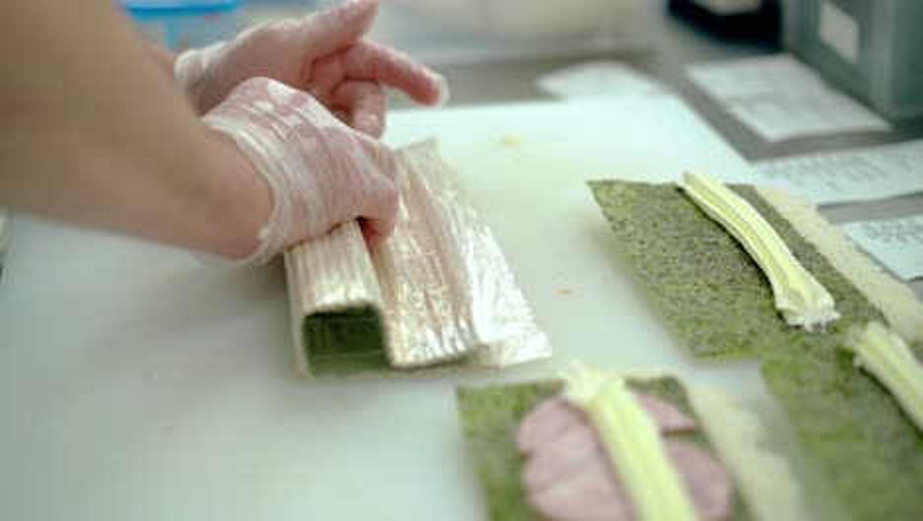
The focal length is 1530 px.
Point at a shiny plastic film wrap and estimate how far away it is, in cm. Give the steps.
Pixel: (411, 289)
Edge pixels: (292, 302), (511, 275)
Size in the image = sqrt((511 - 292)^2 + (302 - 275)^2) = 221 px
True size ≈ 12.8 cm
Depth = focal length * true size / size in the image = 1530 * 12.8 / 221 = 88.6 cm
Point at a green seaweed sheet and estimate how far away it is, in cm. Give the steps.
Pixel: (716, 273)
Edge pixels: (590, 186), (841, 342)
Size in the image = sqrt((841 - 590)^2 + (342 - 186)^2) = 296 px
True size ≈ 17.8 cm
Depth = focal length * true size / size in the image = 1530 * 17.8 / 296 = 92.0 cm
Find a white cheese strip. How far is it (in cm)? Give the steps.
Pixel: (766, 253)
Edge pixels: (695, 174), (827, 322)
Size in the image = sqrt((827 - 695)^2 + (322 - 174)^2) = 198 px
True size ≈ 11.8 cm
Depth = focal length * true size / size in the image = 1530 * 11.8 / 198 = 91.2 cm
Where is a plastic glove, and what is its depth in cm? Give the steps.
Pixel: (308, 164)
Edge pixels: (229, 95), (385, 235)
Size in the image = sqrt((385 - 229)^2 + (235 - 95)^2) = 210 px
True size ≈ 12.2 cm
Depth = focal length * true size / size in the image = 1530 * 12.2 / 210 = 88.9 cm
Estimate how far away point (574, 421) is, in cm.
79.3
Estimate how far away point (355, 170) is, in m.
0.907
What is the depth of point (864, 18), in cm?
120.1
